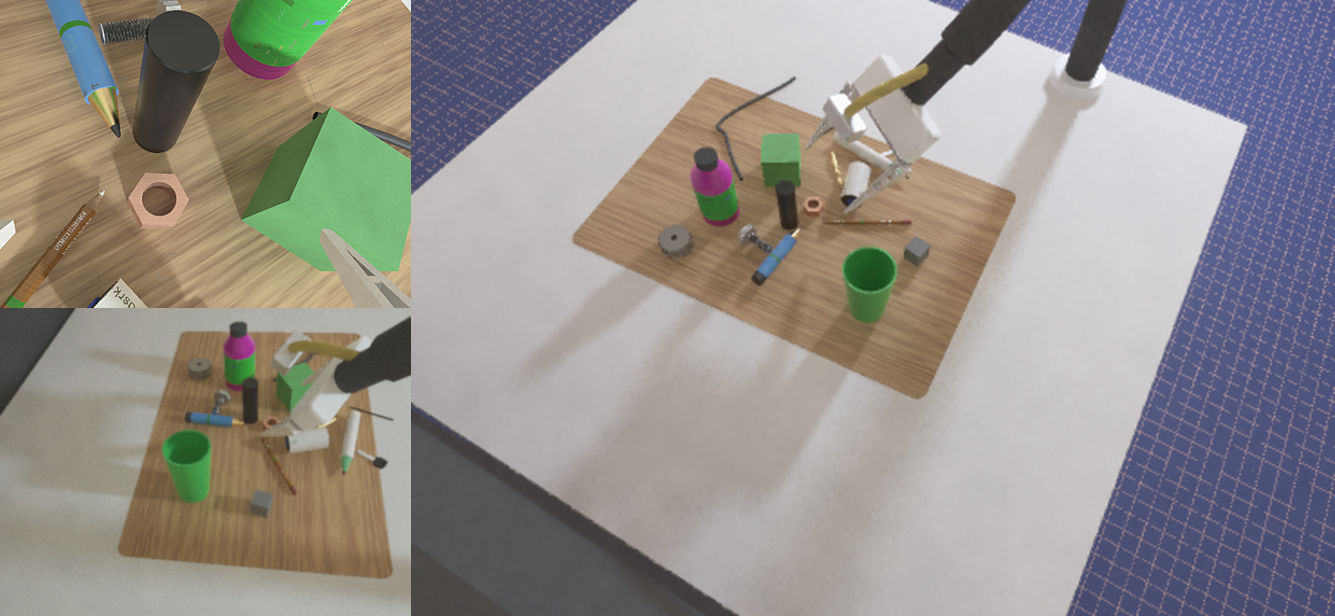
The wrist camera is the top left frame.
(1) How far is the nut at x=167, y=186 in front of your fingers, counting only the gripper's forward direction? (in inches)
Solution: around 2.1 in
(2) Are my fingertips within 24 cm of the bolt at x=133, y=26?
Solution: yes
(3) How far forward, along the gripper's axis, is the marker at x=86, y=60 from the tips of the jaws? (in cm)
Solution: around 7.5 cm
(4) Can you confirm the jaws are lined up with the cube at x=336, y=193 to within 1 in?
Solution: no
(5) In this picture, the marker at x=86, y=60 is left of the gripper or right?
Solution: left
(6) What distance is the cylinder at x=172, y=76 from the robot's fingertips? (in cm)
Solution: around 5.3 cm
